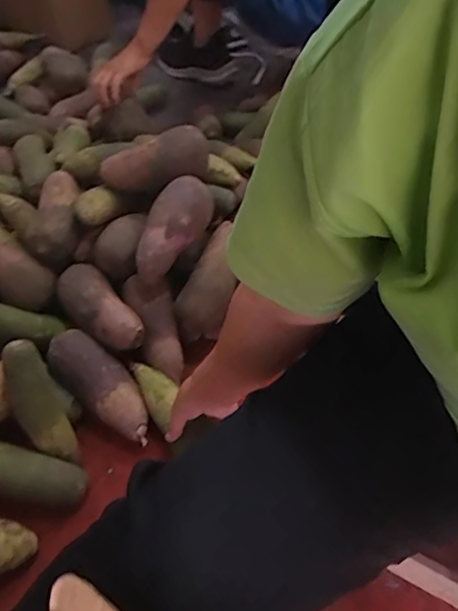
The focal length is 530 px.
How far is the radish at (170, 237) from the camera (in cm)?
77.4
